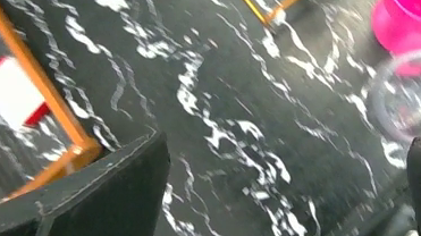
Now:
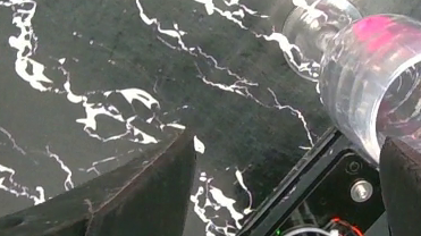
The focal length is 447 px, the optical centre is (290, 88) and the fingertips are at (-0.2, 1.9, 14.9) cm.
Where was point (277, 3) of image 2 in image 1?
[358, 75]
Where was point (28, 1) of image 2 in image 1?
[199, 56]
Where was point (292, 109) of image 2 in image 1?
[361, 158]
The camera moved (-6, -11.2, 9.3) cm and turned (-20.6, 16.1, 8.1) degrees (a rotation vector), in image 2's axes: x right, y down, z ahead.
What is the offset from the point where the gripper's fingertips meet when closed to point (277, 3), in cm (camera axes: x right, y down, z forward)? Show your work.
Same point in image 1: (358, 75)
Lens distortion: small
Corrected for the turn = (358, 75) rotated by (20.6, -16.1, -8.1) degrees = (216, -97)
Shift in y = -97 − 3 = -100 px
Pixels from centre = -97 − 88 = -185 px
Depth = (focal length × move down − pixels from centre × move ahead) / shift = (447 × (-11.2) − (-185) × 9.3) / (-100) = (-5006.4 − (-1720.5)) / (-100) = -3285.9 / (-100) = 32.9 cm
Right of the camera = (x − centre x) × depth / focal length = (277 − 290) × 32.9 / 447 = -1.0 cm
Down from the camera = (y − centre y) × depth / focal length = (3 − 88) × 32.9 / 447 = -6.3 cm
From the fingertips = (right, down, depth) − fingertips = (-1.0, -6.3, 32.9) − (-0.2, 1.9, 14.9) = (-0.8, -8.2, 18.0) cm
Between the fingers? no
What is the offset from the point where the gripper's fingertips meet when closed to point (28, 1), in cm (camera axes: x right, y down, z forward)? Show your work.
Same point in image 1: (199, 56)
Lens distortion: small
Corrected for the turn = (199, 56) rotated by (20.6, -16.1, -8.1) degrees = (21, -105)
Shift in y = -105 − 1 = -106 px
Pixels from centre = -105 − 88 = -193 px
Depth = (focal length × move down − pixels from centre × move ahead) / shift = (447 × (-11.2) − (-193) × 9.3) / (-106) = (-5006.4 − (-1794.9)) / (-106) = -3211.5 / (-106) = 30.3 cm
Right of the camera ≈ -17.9 cm
Down from the camera ≈ -6.0 cm
From the fingertips = (right, down, depth) − fingertips = (-17.9, -6.0, 30.3) − (-0.2, 1.9, 14.9) = (-17.7, -7.9, 15.4) cm
Between the fingers? no
